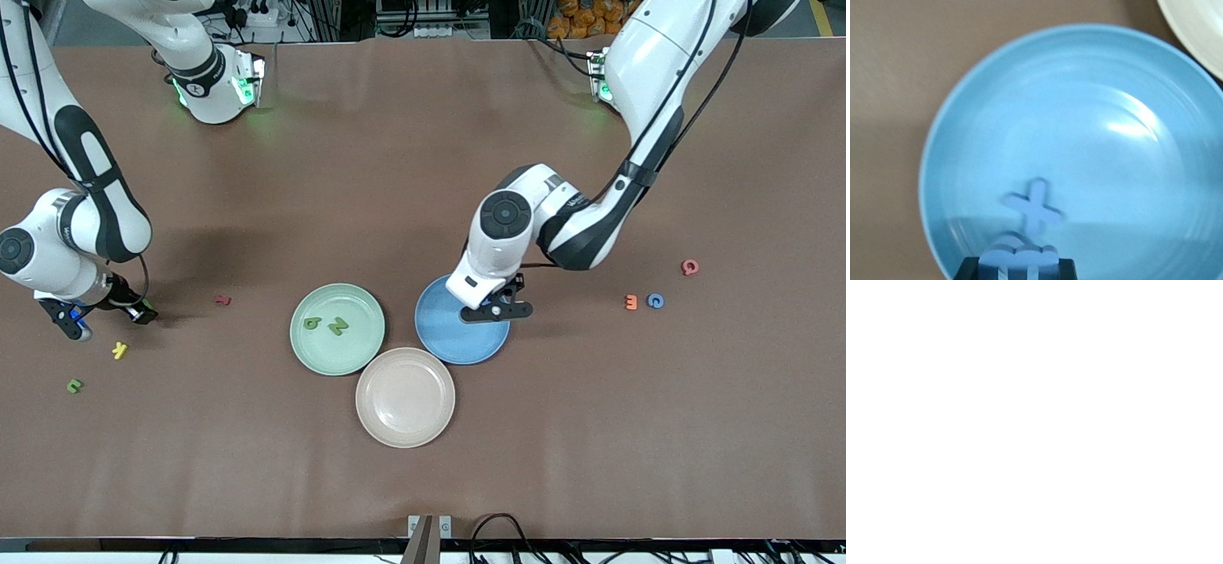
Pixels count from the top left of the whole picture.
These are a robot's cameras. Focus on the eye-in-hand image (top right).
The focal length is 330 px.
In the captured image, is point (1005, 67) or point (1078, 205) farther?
point (1078, 205)

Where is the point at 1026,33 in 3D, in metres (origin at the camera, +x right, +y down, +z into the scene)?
(-0.006, -0.068, 0.218)

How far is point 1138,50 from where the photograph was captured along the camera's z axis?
0.637 feet

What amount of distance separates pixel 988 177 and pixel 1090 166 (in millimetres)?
67

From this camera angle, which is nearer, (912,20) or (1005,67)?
(1005,67)

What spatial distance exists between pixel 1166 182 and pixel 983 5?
6.45 inches

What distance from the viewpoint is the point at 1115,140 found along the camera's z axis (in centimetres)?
21.5

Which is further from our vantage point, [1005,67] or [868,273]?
[868,273]

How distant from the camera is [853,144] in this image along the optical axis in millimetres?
224

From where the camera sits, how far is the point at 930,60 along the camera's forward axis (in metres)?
0.22

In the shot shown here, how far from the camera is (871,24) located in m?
0.22

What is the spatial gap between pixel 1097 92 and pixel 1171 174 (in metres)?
0.07

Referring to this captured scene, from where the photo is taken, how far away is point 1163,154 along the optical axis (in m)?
0.21

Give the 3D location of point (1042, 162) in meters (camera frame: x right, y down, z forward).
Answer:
(0.004, 0.015, 0.217)

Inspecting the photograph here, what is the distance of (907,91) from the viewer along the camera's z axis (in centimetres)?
22.1

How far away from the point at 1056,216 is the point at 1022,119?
6.7 cm

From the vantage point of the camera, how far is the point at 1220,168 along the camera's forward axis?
203mm
